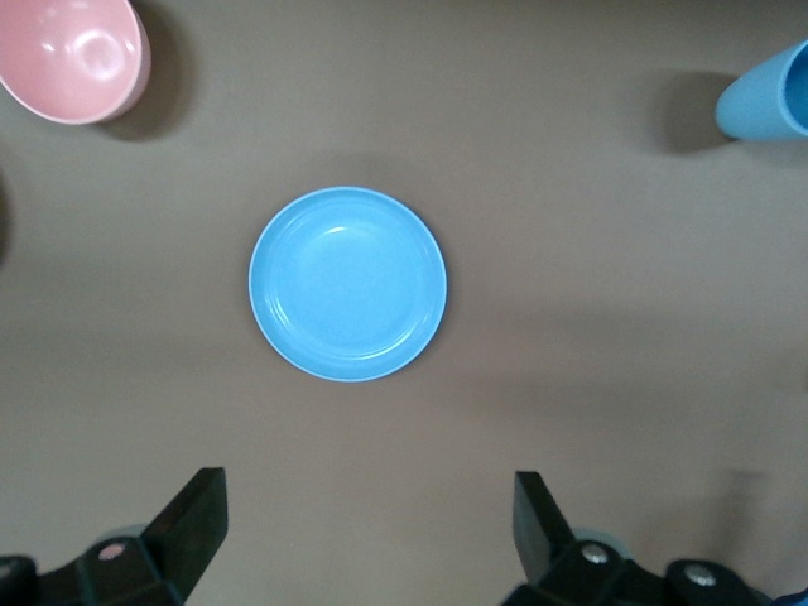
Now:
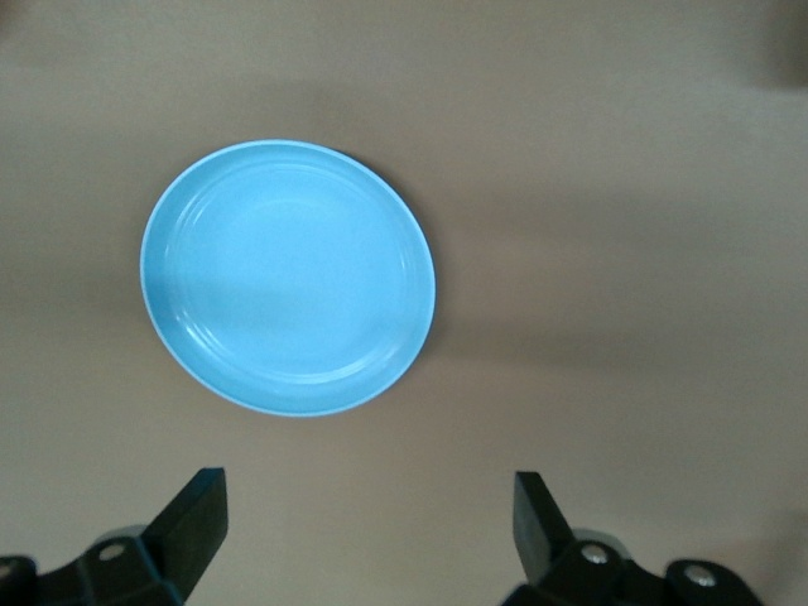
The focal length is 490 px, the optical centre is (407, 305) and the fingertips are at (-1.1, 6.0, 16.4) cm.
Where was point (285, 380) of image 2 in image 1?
[334, 355]
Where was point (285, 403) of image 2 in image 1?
[331, 371]
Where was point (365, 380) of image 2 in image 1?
[388, 360]
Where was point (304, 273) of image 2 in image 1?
[355, 278]
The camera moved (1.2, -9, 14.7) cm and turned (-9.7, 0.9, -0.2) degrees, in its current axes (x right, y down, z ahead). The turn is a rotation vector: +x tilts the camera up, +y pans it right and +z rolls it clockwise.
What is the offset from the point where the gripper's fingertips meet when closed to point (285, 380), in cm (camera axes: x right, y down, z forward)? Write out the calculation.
Match in image 1: (334, 355)
Lens distortion: small
Without the rotation = (334, 355) rotated by (9.7, -0.9, 0.2) degrees = (326, 272)
Disparity in y = 272 − 380 = -108 px
Pixels from centre = 272 − 305 = -33 px
Depth = (focal length × move down − pixels from centre × move ahead) ÷ disparity = (490 × (-9) − (-33) × 14.7) ÷ (-108) = (-4410 − (-485.1)) ÷ (-108) = -3924.9 ÷ (-108) = 36.3 cm
Right of the camera = (x − centre x) × depth ÷ focal length = (285 − 407) × 36.3 ÷ 490 = -9.0 cm
Down from the camera = (y − centre y) × depth ÷ focal length = (380 − 305) × 36.3 ÷ 490 = 5.6 cm
Offset = (right, down, depth) − fingertips = (-9.0, 5.6, 36.3) − (-1.1, 6.0, 16.4) = (-7.9, -0.4, 19.9) cm
Would the fingertips close on that exact spot? no
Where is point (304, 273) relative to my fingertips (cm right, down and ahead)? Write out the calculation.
Match in image 1: (355, 278)
Lens distortion: small
Without the rotation = (355, 278) rotated by (9.7, -0.9, 0.2) degrees = (346, 193)
Disparity in y = 193 − 273 = -80 px
Pixels from centre = 193 − 305 = -112 px
Depth = (focal length × move down − pixels from centre × move ahead) ÷ disparity = (490 × (-9) − (-112) × 14.7) ÷ (-80) = (-4410 − (-1646.4)) ÷ (-80) = -2763.6 ÷ (-80) = 34.5 cm
Right of the camera = (x − centre x) × depth ÷ focal length = (304 − 407) × 34.5 ÷ 490 = -7.3 cm
Down from the camera = (y − centre y) × depth ÷ focal length = (273 − 305) × 34.5 ÷ 490 = -2.3 cm
Offset = (right, down, depth) − fingertips = (-7.3, -2.3, 34.5) − (-1.1, 6.0, 16.4) = (-6.2, -8.3, 18.1) cm
Would the fingertips close on that exact spot? no
